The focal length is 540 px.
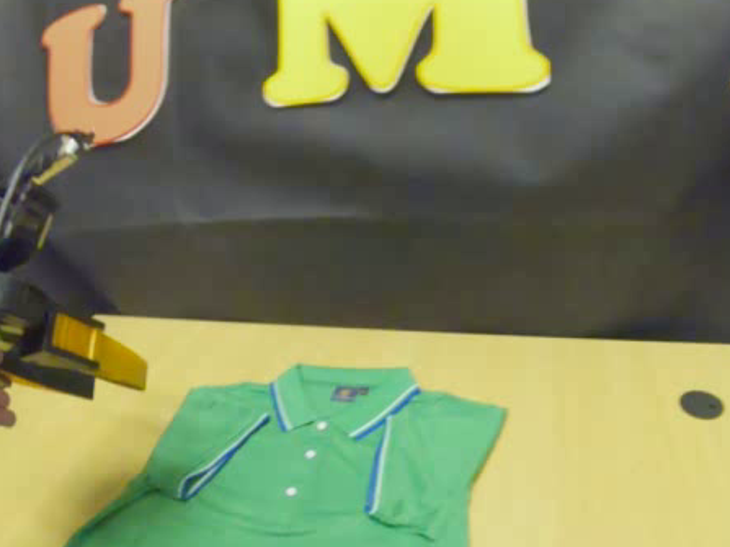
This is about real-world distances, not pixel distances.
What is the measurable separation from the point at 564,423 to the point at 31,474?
25.24 inches

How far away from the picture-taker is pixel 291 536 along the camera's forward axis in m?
0.397

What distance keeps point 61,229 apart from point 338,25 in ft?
1.970

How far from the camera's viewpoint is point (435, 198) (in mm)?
634

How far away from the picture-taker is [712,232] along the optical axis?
54.0cm

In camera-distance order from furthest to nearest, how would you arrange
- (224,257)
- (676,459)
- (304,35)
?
(224,257) > (304,35) > (676,459)

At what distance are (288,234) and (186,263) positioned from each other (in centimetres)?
18.6

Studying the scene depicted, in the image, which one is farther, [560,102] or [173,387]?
[173,387]

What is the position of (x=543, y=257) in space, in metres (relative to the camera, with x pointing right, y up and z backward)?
(0.221, 0.027, -0.629)

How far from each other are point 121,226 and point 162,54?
0.306m

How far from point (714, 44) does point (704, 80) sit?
0.179 ft

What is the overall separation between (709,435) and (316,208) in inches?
22.32

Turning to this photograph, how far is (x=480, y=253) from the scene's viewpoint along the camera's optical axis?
2.139 feet

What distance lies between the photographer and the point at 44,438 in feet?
1.899

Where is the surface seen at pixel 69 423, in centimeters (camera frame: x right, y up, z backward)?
(-41.5, -20.8, -60.6)

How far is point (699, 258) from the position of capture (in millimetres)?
561

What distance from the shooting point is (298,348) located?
72.8 cm

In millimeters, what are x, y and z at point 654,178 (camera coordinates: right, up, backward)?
(330, 138, -539)

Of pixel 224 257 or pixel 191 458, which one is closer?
pixel 191 458

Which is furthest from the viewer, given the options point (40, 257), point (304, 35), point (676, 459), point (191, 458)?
point (40, 257)

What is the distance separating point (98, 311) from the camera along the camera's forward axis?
35.00 inches

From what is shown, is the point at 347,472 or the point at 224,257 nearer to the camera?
the point at 347,472

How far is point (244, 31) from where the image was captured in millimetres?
612
